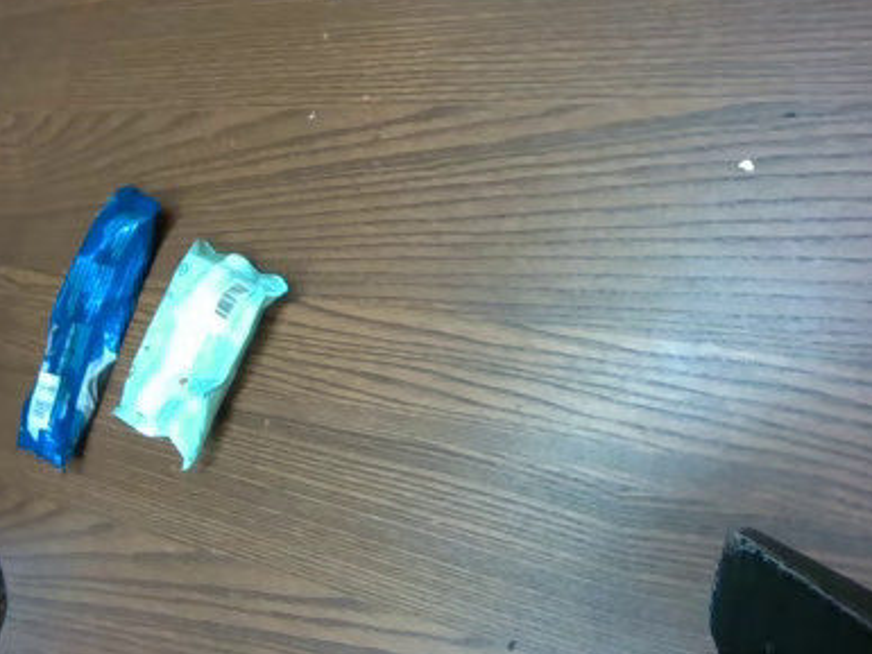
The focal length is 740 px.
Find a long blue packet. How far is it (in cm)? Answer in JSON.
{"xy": [105, 274], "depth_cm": 48.5}
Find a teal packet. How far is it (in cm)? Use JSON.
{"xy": [220, 293], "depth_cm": 43.9}
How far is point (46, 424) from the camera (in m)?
0.487
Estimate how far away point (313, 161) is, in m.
0.461
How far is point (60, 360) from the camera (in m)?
0.486
